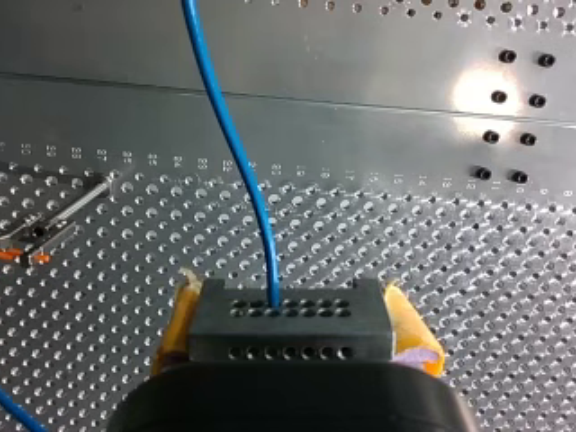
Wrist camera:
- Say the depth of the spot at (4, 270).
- About 0.461 metres.
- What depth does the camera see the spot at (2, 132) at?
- Estimated at 0.427 metres.
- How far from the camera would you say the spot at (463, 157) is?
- The depth is 0.440 metres.
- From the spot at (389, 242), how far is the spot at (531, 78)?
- 0.167 metres or so.
